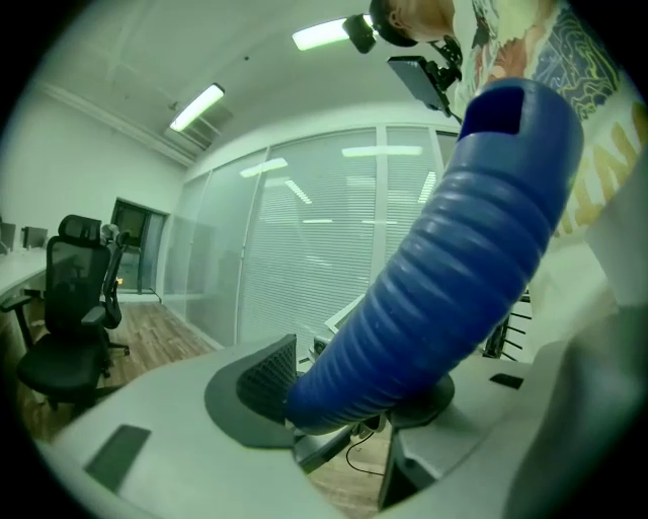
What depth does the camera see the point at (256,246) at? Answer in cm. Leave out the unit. 137
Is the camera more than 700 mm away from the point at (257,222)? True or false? true
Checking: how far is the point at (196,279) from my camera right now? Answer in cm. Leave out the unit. 166
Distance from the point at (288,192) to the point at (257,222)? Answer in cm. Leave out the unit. 42
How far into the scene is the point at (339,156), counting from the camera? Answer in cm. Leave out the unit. 121
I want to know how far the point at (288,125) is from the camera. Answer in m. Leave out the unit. 1.46
